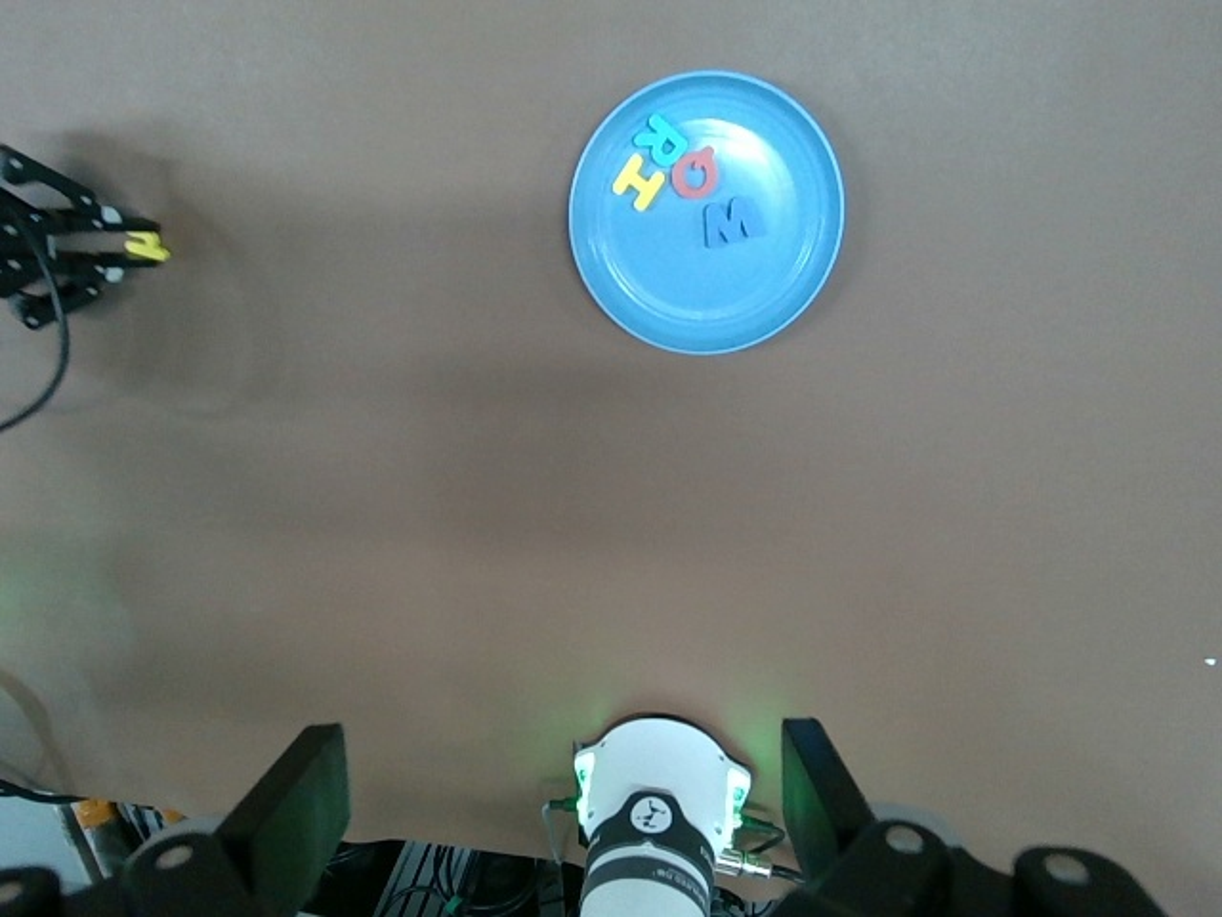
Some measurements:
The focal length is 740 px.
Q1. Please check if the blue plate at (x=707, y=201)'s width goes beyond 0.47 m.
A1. No.

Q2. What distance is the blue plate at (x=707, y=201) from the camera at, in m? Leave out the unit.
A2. 0.542

